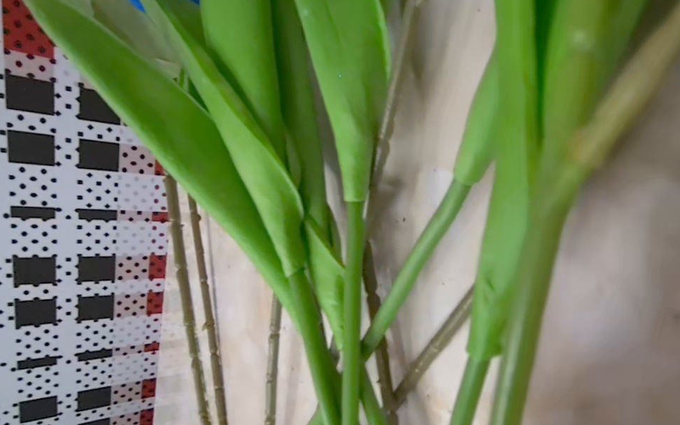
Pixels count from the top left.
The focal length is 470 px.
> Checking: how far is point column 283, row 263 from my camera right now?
0.143 m
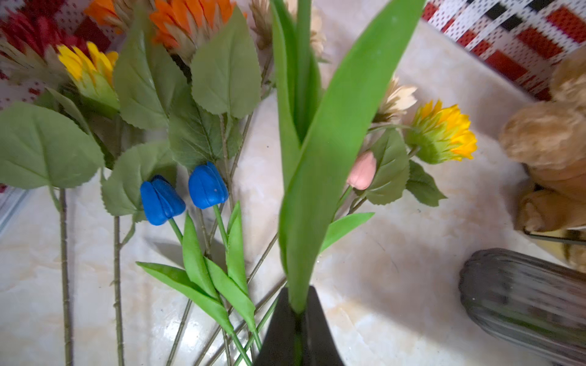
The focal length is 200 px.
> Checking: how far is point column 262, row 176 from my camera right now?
0.250 m
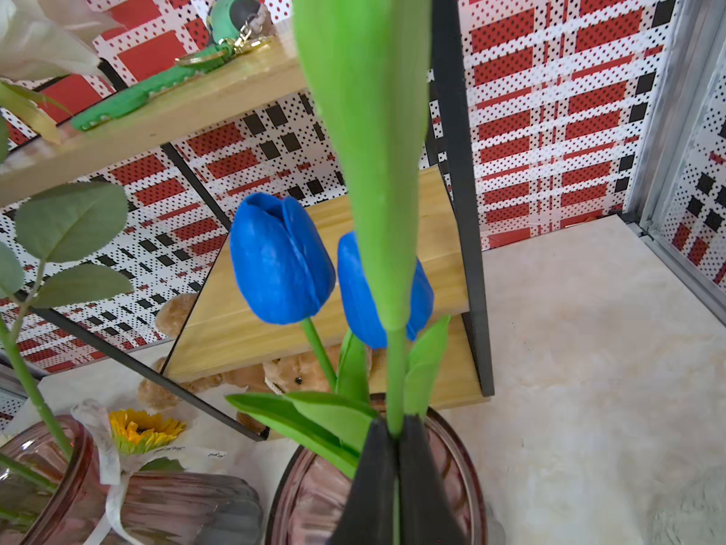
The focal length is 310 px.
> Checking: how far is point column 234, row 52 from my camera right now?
0.187 m
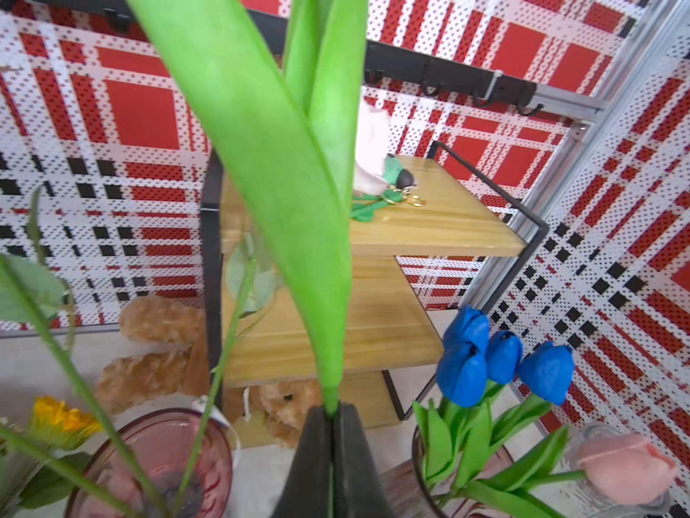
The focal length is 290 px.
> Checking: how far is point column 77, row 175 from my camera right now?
0.359 m
